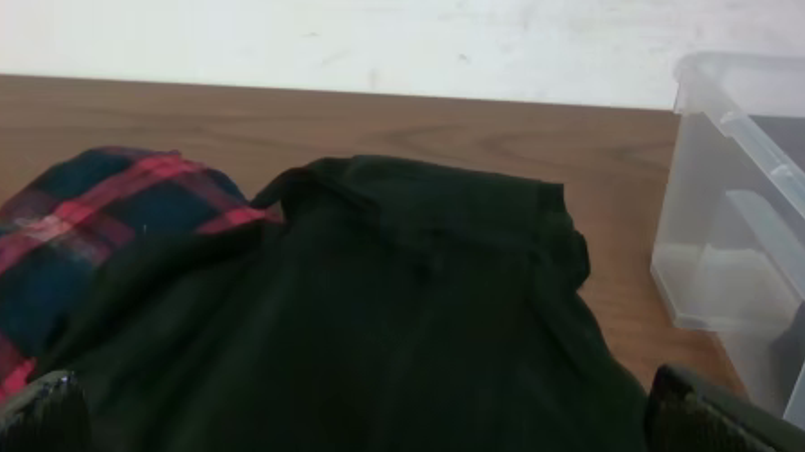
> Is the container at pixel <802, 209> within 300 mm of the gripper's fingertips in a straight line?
yes
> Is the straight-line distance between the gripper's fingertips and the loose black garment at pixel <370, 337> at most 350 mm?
yes
